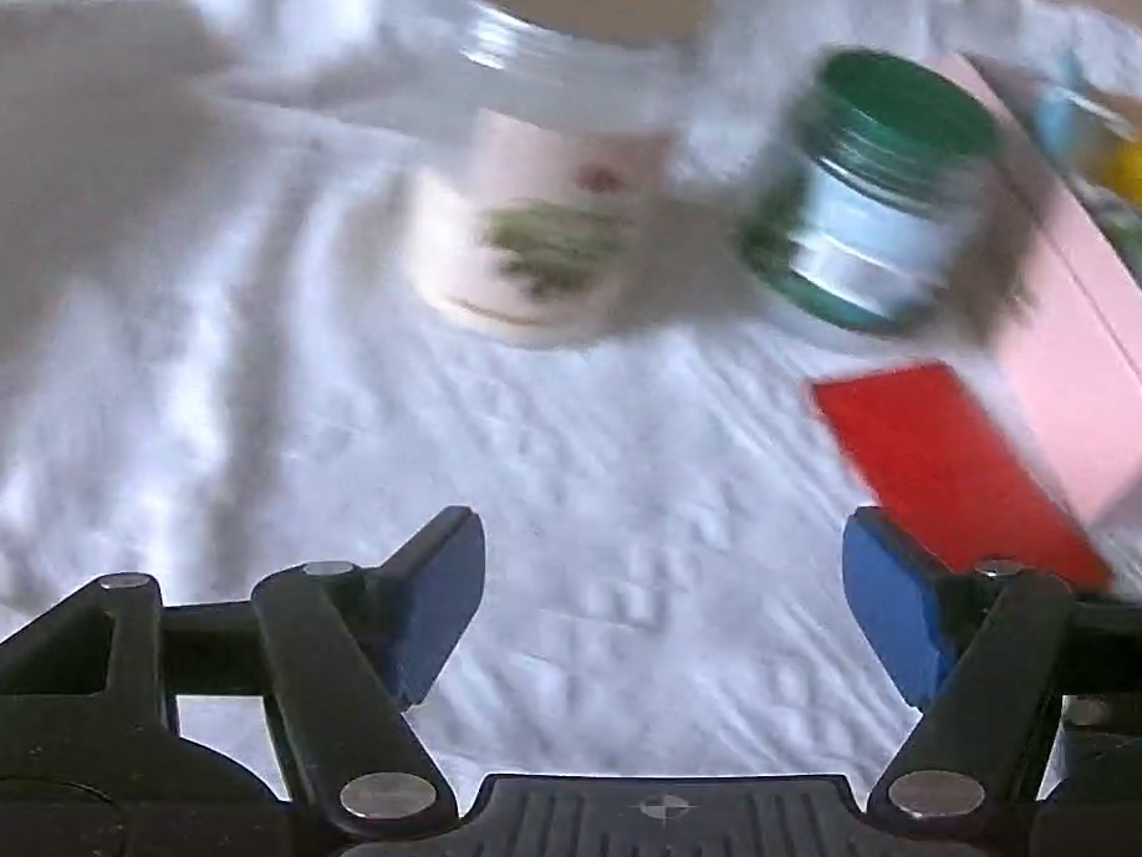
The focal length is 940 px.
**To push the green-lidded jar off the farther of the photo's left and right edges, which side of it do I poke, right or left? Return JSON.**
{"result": "right"}

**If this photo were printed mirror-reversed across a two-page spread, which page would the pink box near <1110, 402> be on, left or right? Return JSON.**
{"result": "left"}

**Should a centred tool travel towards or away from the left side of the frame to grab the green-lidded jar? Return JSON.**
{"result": "away from"}

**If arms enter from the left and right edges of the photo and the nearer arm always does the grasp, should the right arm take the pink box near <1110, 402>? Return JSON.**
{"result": "yes"}

